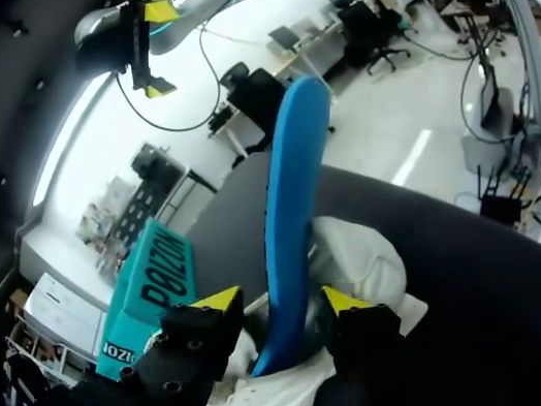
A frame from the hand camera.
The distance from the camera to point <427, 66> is 1.46 m.
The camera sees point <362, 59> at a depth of 2.53 m.
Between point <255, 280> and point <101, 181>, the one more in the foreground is point <255, 280>.
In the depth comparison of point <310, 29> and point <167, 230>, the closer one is point <167, 230>.
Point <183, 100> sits 2.51 m from the camera.
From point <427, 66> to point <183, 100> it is 2.94 m.
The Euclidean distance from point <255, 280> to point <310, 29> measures 3.27 m.
